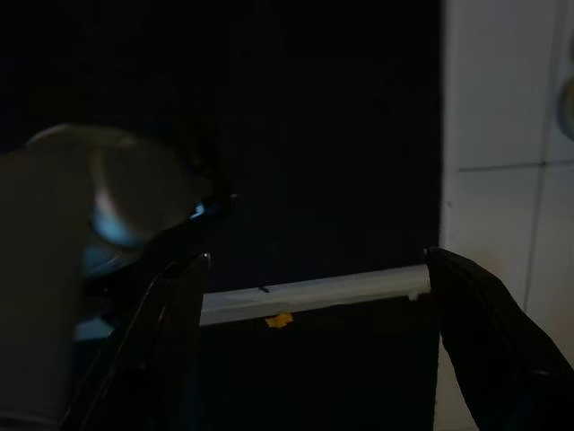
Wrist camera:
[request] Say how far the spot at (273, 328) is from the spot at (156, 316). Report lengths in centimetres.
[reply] Somewhere around 61.6 centimetres.
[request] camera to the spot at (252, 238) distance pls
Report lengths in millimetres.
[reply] That's 613 millimetres.
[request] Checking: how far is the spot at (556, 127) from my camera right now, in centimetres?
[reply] Roughly 60.0 centimetres.
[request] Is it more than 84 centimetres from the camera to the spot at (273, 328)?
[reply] no
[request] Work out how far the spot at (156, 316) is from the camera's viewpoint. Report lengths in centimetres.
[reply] 7.4 centimetres from the camera.
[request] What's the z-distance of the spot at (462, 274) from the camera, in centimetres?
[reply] I'd say 8.6 centimetres.
